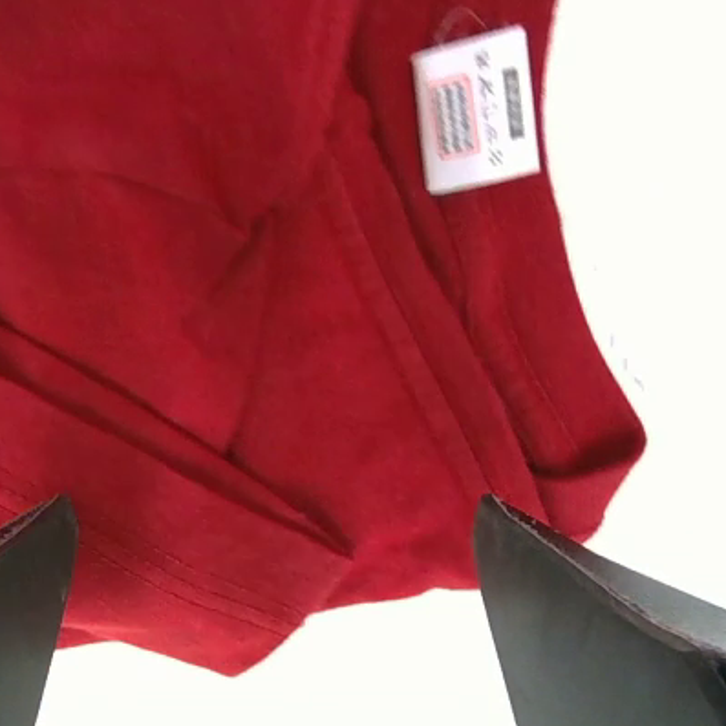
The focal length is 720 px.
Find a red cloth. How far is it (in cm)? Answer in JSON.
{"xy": [97, 242], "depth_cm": 13.6}
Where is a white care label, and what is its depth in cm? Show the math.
Pixel: (472, 83)
Opposite edges: (467, 39), (484, 184)
Size in the image = sqrt((484 - 467)^2 + (184 - 39)^2) = 146 px
Actual size: about 2.7 cm
Distance from the camera = focal length * actual size / size in the image = 720 * 2.7 / 146 = 13.3 cm
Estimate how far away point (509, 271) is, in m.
0.154
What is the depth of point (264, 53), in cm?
12.5
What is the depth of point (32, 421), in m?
0.150
